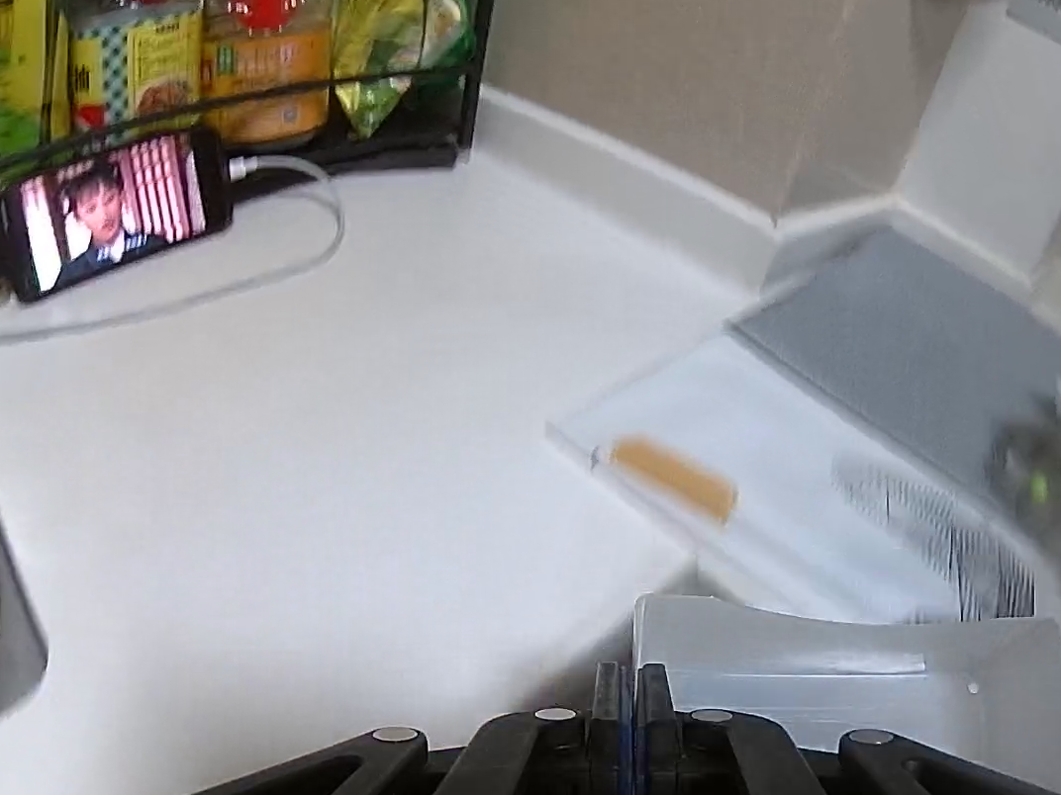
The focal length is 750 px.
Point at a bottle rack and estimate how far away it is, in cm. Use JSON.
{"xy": [215, 41], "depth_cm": 36.6}
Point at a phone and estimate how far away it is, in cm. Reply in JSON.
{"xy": [111, 209], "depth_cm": 34.6}
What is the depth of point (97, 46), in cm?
29.2
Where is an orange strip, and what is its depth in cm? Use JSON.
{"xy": [675, 476], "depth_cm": 31.5}
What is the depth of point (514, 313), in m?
0.411
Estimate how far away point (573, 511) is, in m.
0.312
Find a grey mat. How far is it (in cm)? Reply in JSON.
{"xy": [908, 327], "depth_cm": 48.9}
